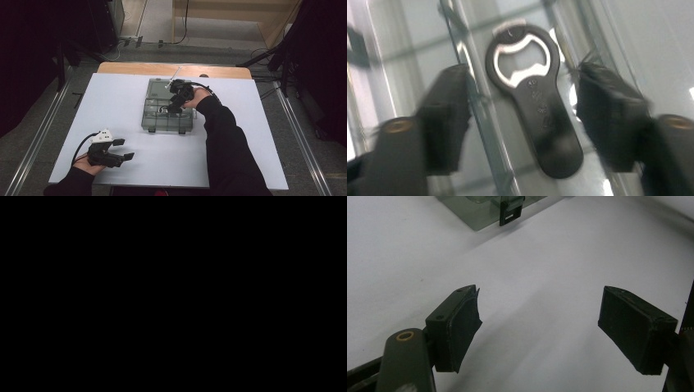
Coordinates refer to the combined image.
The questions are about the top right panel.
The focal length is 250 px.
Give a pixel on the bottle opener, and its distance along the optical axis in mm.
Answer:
(536, 98), 148 mm

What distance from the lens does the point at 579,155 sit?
0.476ft

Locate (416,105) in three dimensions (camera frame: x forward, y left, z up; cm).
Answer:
(16.2, 7.0, -0.5)

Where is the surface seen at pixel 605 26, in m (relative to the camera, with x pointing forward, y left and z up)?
(0.160, -0.054, 0.046)

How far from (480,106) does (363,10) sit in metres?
0.11

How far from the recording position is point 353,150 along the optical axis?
161 mm

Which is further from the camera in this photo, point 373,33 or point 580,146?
point 373,33

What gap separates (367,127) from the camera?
0.531 feet

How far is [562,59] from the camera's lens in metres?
0.16

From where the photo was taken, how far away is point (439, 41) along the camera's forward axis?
16.4 centimetres

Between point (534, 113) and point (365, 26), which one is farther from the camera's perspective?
point (365, 26)

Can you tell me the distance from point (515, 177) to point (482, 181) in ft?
0.07

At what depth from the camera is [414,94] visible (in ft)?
0.53

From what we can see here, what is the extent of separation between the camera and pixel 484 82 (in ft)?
0.53

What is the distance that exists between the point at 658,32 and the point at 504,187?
138mm

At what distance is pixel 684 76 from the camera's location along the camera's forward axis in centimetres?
15.5

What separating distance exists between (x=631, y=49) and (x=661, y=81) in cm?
2.7
